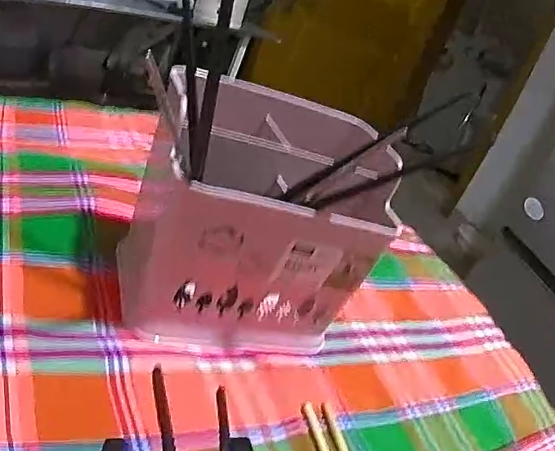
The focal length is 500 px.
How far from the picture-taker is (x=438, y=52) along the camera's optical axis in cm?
345.4

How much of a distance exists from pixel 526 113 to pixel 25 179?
3.064 meters

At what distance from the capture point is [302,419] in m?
0.290

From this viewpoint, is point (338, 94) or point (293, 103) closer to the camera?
point (293, 103)

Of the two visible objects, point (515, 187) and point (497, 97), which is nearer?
point (515, 187)

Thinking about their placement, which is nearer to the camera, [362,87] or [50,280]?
[50,280]

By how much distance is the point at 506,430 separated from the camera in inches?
14.49

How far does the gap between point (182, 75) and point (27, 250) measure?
15.0 centimetres

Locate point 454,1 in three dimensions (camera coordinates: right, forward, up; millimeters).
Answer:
(1304, 3194, 1632)

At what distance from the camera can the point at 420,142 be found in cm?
382.4

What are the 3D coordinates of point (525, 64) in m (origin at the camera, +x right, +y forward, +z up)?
(1.572, 2.775, 1.056)

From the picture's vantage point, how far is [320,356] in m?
0.348

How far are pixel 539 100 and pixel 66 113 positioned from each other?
2924 millimetres

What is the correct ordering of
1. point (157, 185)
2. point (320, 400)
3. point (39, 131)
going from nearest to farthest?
point (157, 185) → point (320, 400) → point (39, 131)

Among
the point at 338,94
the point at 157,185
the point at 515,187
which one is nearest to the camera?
the point at 157,185

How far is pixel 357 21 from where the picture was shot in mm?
1771

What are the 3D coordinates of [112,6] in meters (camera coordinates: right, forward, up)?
(-0.390, 1.161, 0.581)

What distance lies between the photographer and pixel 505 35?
345.4cm

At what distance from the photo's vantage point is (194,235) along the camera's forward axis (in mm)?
263

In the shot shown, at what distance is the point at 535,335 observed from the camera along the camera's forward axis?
1.114 m

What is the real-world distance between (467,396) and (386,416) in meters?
0.102

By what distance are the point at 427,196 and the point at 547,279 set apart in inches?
90.67

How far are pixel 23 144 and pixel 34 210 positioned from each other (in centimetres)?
13.7
